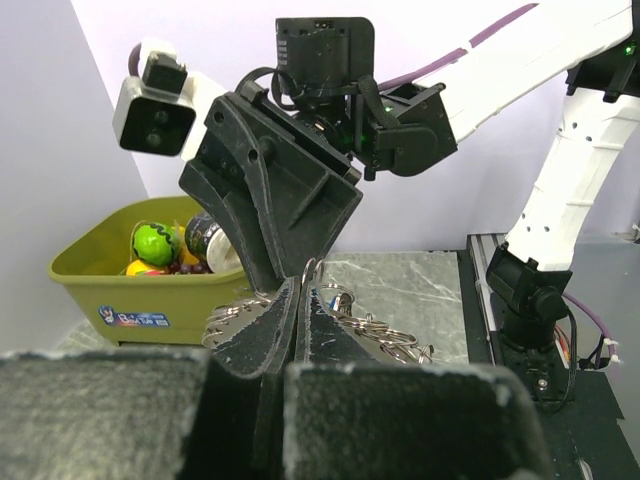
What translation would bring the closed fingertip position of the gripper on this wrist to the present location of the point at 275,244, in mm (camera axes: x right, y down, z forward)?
(-15, -17, 41)

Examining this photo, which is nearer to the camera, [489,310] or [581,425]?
[581,425]

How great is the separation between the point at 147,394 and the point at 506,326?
58.3 cm

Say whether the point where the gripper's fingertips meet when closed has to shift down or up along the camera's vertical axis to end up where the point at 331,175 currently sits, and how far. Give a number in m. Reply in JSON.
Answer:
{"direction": "up", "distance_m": 0.056}

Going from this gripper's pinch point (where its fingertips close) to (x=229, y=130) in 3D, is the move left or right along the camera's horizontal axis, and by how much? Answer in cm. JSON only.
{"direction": "left", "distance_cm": 4.4}

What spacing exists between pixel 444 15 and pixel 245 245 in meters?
0.60

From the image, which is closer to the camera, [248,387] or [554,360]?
[248,387]

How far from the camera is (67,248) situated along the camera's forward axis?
653mm

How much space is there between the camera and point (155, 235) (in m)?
0.69

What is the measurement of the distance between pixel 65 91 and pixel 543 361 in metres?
0.89

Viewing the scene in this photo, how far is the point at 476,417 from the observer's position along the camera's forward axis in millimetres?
30

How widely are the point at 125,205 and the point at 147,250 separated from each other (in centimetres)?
21.9

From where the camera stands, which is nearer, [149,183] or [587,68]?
[587,68]

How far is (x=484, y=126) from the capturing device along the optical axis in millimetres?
687

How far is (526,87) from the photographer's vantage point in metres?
0.33

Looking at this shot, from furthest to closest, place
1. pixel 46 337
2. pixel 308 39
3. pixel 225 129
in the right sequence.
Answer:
pixel 46 337 → pixel 308 39 → pixel 225 129

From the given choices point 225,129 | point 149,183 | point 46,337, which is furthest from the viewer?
point 149,183

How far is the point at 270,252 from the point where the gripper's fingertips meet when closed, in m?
0.05

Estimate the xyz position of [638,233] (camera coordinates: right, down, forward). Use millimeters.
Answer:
(578, -16, 699)

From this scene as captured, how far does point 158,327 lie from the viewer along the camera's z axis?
0.61 metres

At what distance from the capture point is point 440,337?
585mm

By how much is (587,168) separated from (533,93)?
1.040 feet

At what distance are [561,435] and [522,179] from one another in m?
0.46

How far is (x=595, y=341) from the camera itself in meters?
0.53

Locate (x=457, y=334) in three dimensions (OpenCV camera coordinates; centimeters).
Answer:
(20.8, 13.8, 58.5)

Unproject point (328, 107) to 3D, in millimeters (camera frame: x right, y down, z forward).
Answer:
(8, -104, 301)

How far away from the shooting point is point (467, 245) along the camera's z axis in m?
0.80
